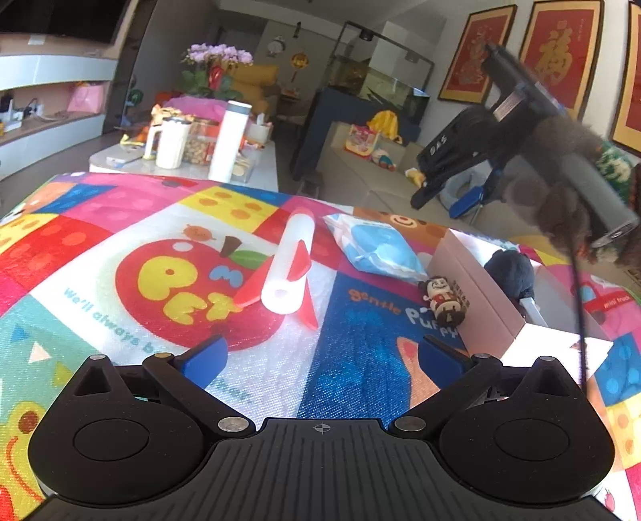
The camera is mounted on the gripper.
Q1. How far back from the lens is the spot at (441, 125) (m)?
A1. roughly 2.176 m

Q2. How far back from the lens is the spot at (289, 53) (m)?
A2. roughly 4.563 m

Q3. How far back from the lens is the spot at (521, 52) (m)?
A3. roughly 1.297 m

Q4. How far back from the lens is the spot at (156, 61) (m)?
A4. roughly 2.466 m

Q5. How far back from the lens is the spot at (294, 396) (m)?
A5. roughly 0.154 m

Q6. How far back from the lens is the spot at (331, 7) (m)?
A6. roughly 3.411 m

